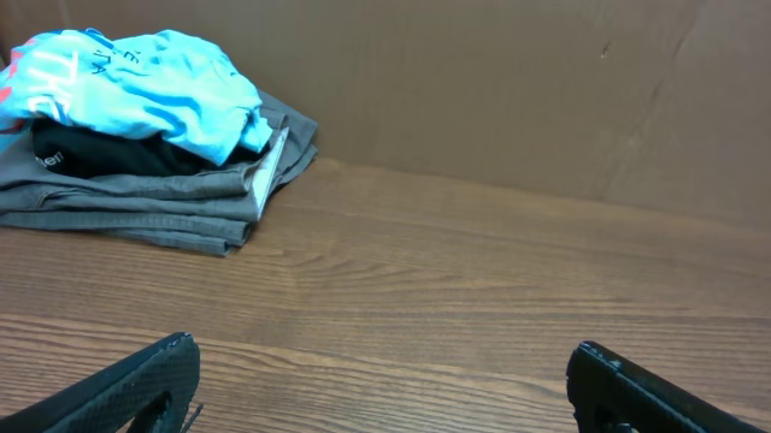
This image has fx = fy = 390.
How far away along the pointing direction is the black garment at (84, 154) from the gripper fingertips? Answer in a sentence.
Moving straight along its axis, the tool tip reaches the level of the black garment at (84, 154) after 264 millimetres.
What's the left-right separation from the fingertips to the black garment at (84, 154)? Answer in a sentence.
The side-to-side move that centers the gripper on the black garment at (84, 154) is 270 millimetres to the left.
